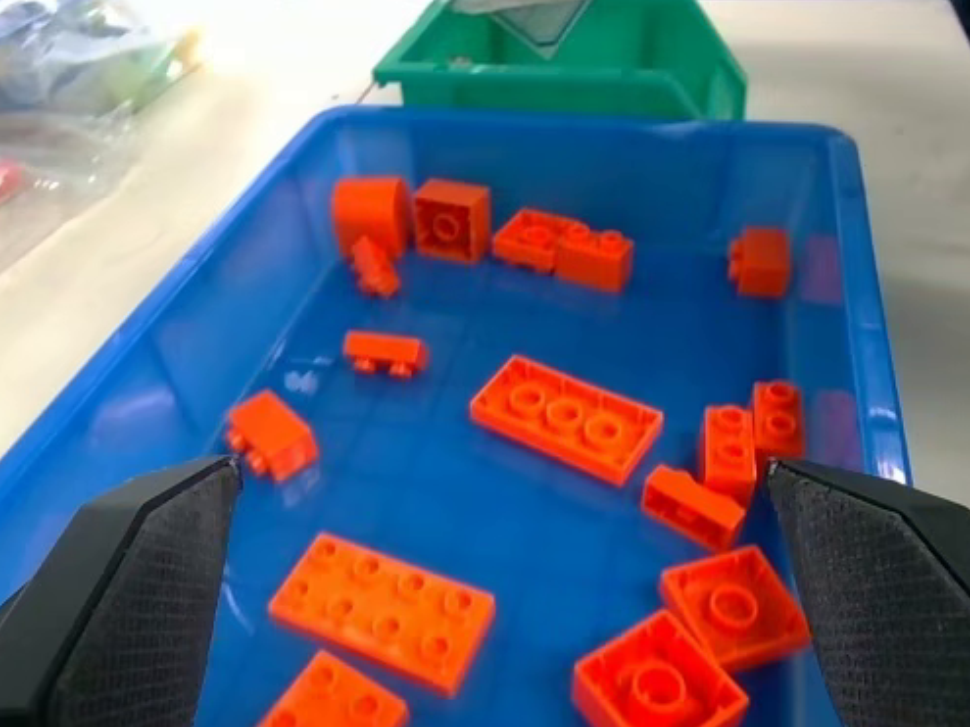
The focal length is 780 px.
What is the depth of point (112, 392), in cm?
23.6
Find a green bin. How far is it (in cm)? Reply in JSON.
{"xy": [635, 53], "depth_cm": 44.3}
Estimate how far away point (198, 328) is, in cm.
27.4
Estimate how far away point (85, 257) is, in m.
0.426
